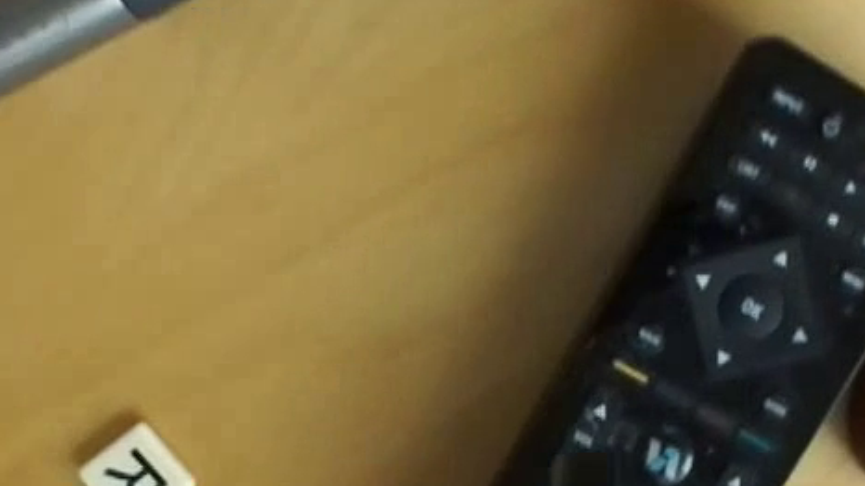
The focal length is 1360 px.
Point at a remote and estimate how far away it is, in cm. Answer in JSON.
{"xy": [817, 188], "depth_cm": 28.1}
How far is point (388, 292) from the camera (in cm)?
30.3
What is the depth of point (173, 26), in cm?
28.6
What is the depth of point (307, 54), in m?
0.290
